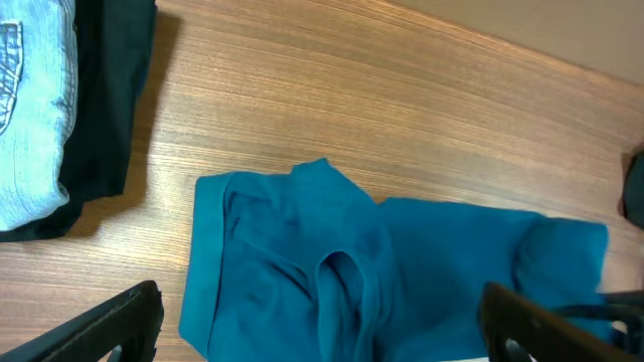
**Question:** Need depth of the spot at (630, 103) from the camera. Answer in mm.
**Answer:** 516 millimetres.

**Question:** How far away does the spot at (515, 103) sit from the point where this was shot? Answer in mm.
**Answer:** 466 millimetres.

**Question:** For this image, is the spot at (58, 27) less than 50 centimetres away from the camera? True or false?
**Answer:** True.

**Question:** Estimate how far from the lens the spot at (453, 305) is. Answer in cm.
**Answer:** 38.2 centimetres.

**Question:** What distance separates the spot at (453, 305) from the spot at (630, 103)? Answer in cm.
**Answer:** 45.3 centimetres.

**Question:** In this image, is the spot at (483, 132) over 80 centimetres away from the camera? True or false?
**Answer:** False.

